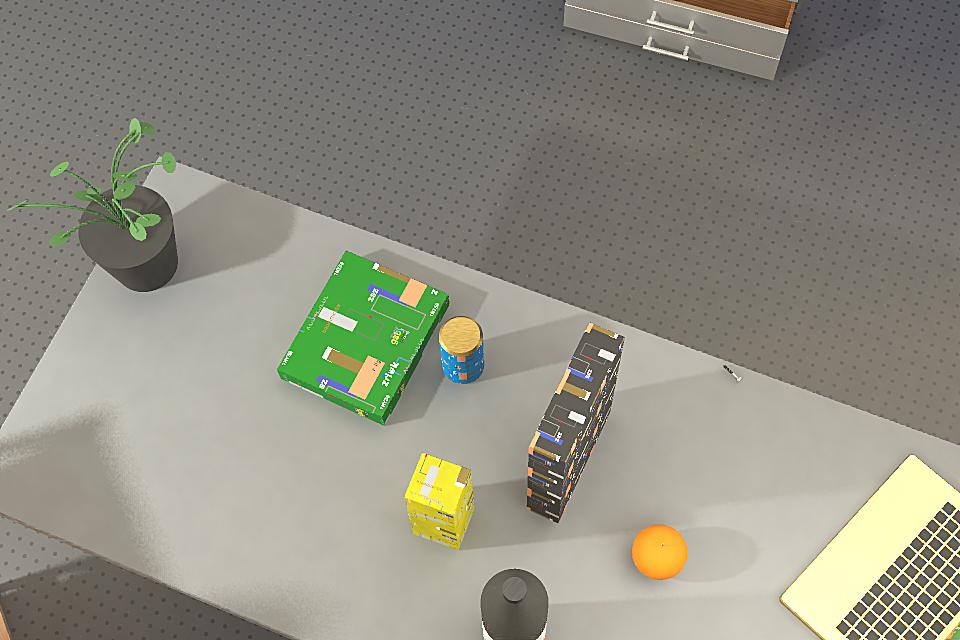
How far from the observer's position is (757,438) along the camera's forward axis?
205.3cm

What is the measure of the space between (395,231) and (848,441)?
1.234m

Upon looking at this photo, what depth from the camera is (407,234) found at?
2949 mm

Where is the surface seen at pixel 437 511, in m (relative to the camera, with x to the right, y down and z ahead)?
(-0.058, 0.261, 1.828)

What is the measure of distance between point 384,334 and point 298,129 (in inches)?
43.60

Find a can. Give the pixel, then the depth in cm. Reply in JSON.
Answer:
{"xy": [462, 349], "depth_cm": 199.1}

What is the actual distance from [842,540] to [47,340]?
1.730 metres

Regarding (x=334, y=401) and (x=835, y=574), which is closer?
(x=835, y=574)

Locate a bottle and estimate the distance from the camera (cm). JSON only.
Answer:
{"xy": [514, 606], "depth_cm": 167.3}

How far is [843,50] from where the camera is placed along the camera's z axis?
10.231 feet

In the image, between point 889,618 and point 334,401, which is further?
point 334,401

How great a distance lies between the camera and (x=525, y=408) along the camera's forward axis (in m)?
2.081

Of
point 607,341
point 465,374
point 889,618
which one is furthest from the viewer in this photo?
point 465,374

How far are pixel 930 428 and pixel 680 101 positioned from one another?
3.013 ft

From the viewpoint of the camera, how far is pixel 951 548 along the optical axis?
1.964 meters

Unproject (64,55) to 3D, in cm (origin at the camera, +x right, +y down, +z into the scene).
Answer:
(-97.9, -62.3, 316.1)

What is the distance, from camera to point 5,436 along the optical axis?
6.828 ft

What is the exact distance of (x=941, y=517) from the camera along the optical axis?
198.3 cm

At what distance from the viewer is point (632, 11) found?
3.020m
